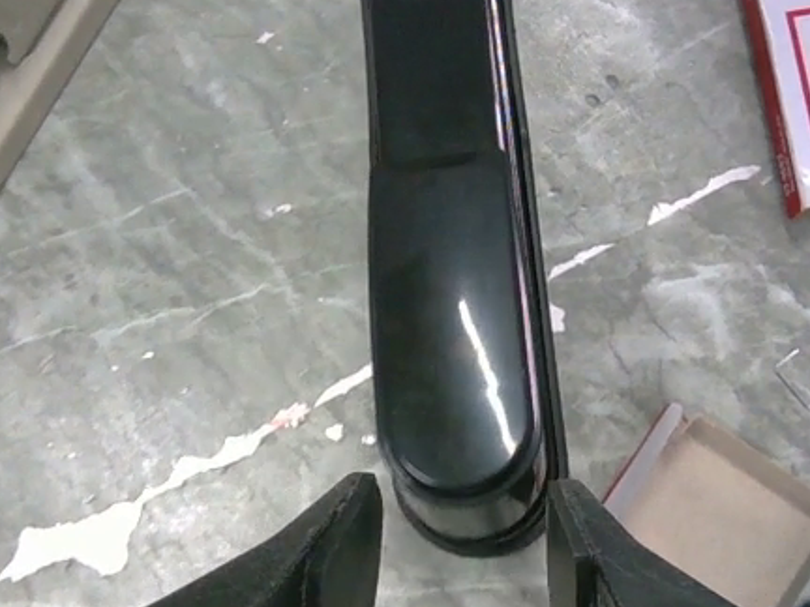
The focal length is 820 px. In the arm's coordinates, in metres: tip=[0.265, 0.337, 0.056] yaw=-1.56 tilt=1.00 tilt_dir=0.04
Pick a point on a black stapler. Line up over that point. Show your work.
Black stapler: at (460, 332)
Where the gripper would land: (463, 497)
Error right in the picture ≈ 0.001 m
Error up in the picture ≈ 0.027 m
Picture right, in the arm's axes = (cos(yaw), sin(yaw)) = (cos(-1.56), sin(-1.56)) = (0.011, -1.000)
Picture up, in the arm's axes = (-sin(yaw), cos(yaw)) = (1.000, 0.011)
Move = error right · picture right + error up · picture up = 0.001 · (0.011, -1.000) + 0.027 · (1.000, 0.011) = (0.027, -0.001) m
Target = tip + move = (0.265, 0.337) + (0.027, -0.001) = (0.292, 0.336) m
Length of the move = √(0.027² + (-0.001)²) = 0.027 m
Already lined up (within 0.02 m)? 0.027 ≥ 0.02, so no
